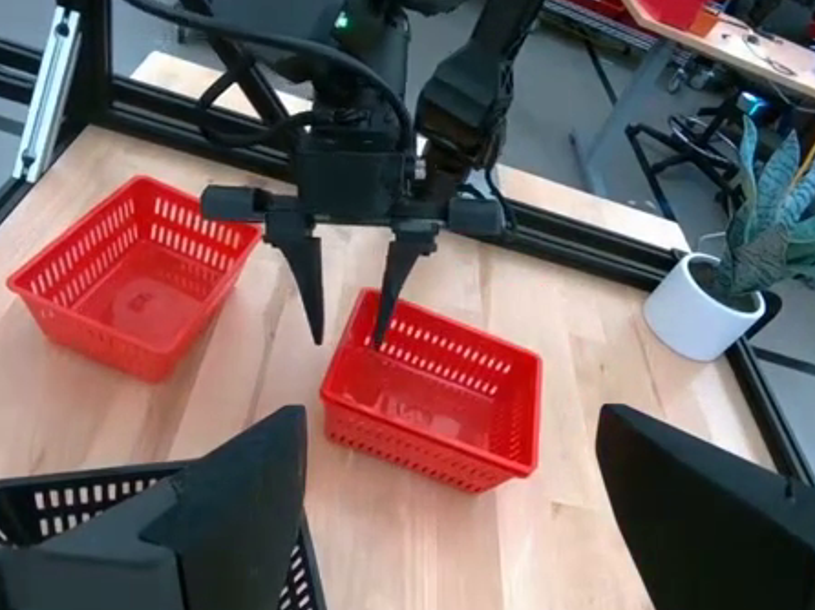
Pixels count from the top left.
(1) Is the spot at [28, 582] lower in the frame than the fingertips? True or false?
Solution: True.
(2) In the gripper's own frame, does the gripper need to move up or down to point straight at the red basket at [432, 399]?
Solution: Down.
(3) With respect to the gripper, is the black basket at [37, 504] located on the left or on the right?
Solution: Left.
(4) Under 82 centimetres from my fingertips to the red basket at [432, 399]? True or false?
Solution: True.
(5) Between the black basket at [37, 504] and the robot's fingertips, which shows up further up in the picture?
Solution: The robot's fingertips.
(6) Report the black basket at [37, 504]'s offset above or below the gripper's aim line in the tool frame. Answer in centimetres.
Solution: 13.6 centimetres down.
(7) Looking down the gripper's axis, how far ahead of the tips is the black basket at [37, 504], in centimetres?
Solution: 15.6 centimetres.
